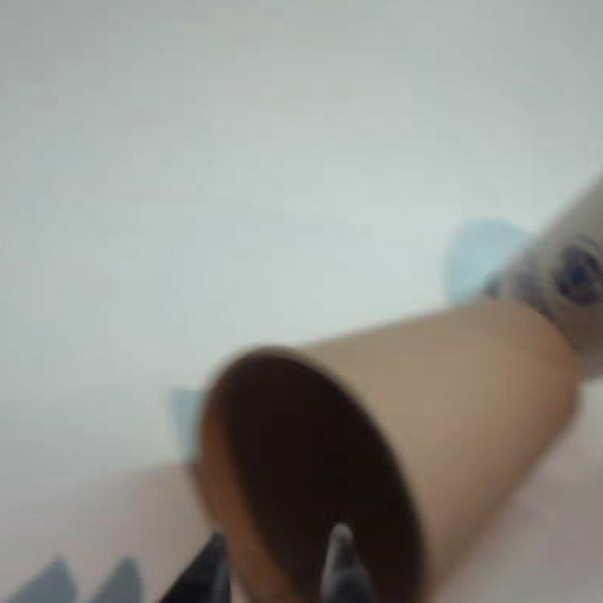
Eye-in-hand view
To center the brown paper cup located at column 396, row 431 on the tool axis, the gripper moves 19 mm to the right and 23 mm down.
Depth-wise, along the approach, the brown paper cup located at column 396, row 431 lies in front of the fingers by 52 mm.
